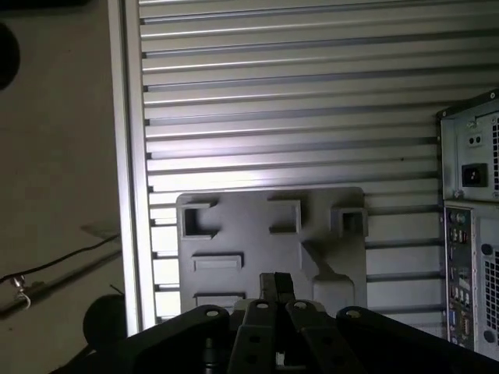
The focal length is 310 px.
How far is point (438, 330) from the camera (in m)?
0.36
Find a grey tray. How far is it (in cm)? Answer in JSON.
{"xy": [273, 225], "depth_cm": 35.4}
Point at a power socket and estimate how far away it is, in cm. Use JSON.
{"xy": [472, 173], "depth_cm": 31.5}
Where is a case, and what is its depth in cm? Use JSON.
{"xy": [470, 234], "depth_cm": 30.2}
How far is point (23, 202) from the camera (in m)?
1.19
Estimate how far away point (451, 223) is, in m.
0.33
